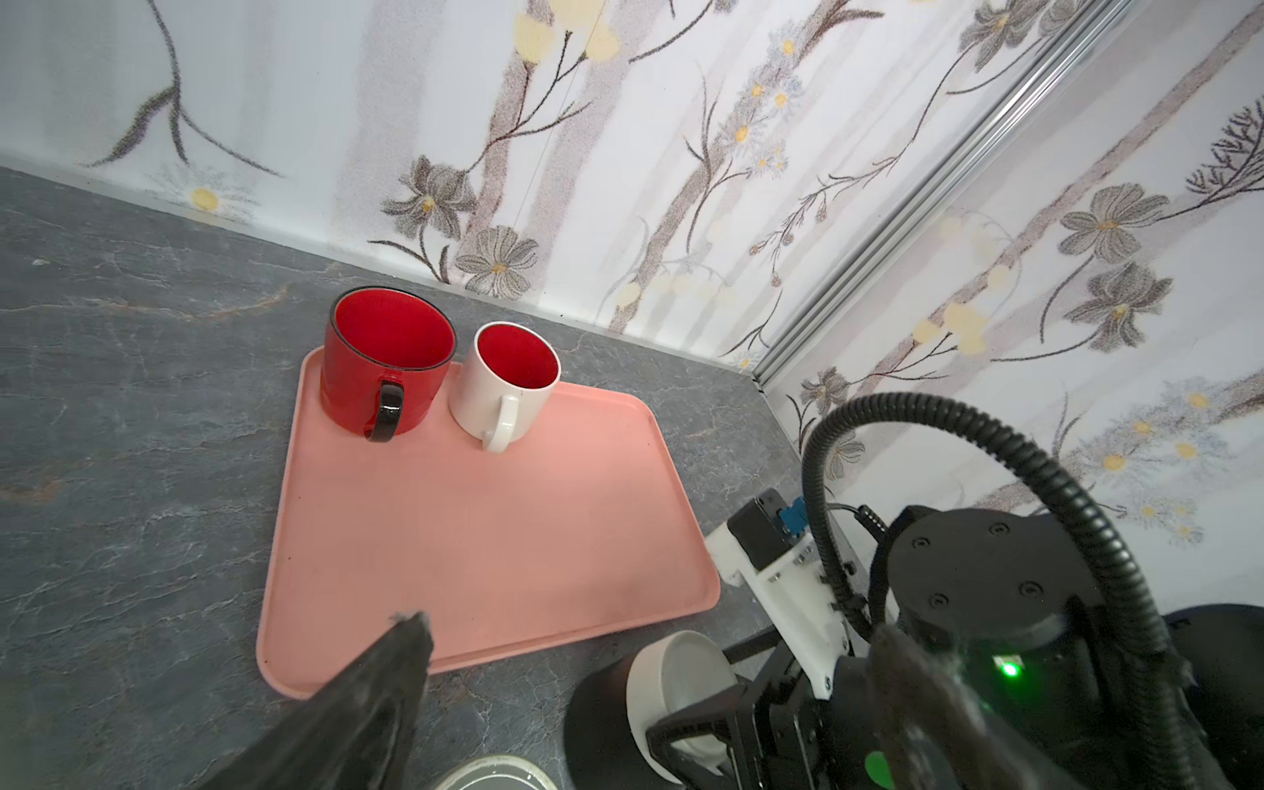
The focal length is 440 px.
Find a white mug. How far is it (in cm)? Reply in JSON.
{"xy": [484, 382], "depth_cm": 38.3}
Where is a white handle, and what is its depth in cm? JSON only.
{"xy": [494, 437], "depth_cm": 37.6}
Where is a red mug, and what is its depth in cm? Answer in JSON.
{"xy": [388, 333], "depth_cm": 38.2}
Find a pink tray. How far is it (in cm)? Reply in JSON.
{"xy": [542, 544], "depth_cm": 39.4}
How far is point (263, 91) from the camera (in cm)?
40.1
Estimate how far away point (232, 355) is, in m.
0.349
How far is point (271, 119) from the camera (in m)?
0.416
